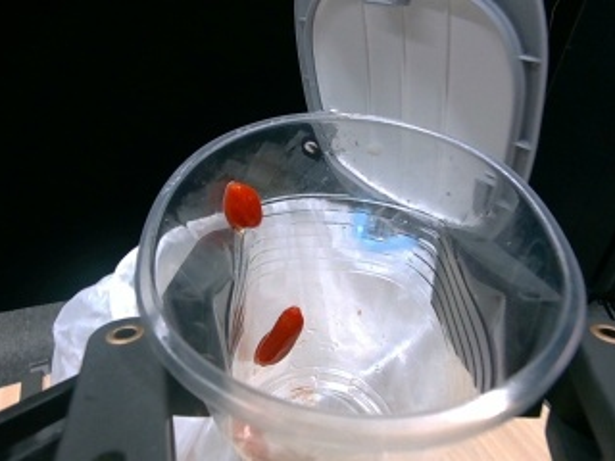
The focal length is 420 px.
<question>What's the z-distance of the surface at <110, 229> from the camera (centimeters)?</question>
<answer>115.1 cm</answer>
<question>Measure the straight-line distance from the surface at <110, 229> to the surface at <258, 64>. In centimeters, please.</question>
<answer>60.3 cm</answer>
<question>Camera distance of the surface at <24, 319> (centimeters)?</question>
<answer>138.5 cm</answer>
